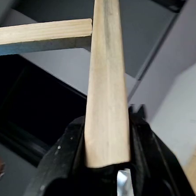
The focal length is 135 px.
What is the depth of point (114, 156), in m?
0.062
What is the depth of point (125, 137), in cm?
6.5
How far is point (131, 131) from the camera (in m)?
0.071
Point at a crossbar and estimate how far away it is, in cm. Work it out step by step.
Position in the image: (32, 34)
Edges: (32, 23), (34, 51)
Apparent size = sqrt((34 - 32)**2 + (51 - 23)**2) = 28 px
Real size ~ 2.6 cm
Depth = focal length * real size / apparent size = 135 * 2.6 / 28 = 12.5 cm
